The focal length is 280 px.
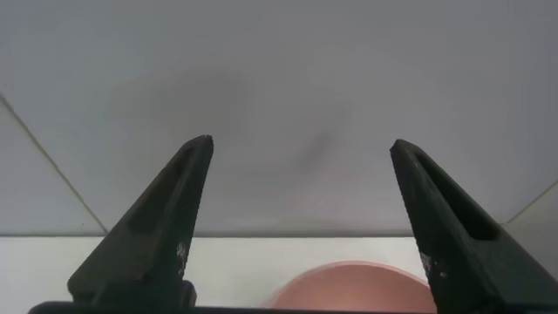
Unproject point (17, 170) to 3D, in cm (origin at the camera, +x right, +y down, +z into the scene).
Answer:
(-19.1, 0.8, 20.6)

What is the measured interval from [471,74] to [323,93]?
8.5cm

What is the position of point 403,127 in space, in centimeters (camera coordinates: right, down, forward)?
(8.3, -2.1, 18.6)

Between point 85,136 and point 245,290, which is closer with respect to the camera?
point 85,136

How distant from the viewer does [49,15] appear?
130 mm

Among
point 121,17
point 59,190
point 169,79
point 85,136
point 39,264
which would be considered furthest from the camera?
point 39,264

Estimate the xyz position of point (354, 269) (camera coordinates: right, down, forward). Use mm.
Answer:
(51, 72, 187)

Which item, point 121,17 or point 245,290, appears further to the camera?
point 245,290

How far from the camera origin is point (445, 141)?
19.7 centimetres

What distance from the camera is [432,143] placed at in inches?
7.79

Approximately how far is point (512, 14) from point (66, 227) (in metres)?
0.360

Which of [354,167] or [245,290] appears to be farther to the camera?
[245,290]

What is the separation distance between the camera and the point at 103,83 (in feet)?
0.514

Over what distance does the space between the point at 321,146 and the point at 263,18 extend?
92 millimetres

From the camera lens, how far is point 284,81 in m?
0.159

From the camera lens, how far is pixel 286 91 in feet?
0.537

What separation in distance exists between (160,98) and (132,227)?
0.108 m

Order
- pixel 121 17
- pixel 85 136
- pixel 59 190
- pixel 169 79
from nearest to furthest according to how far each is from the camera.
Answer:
pixel 121 17
pixel 169 79
pixel 85 136
pixel 59 190

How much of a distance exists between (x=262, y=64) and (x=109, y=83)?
0.087m

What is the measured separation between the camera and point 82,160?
0.654 ft

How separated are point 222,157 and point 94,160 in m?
0.092

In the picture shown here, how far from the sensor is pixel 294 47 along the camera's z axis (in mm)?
145

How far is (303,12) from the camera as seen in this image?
133mm
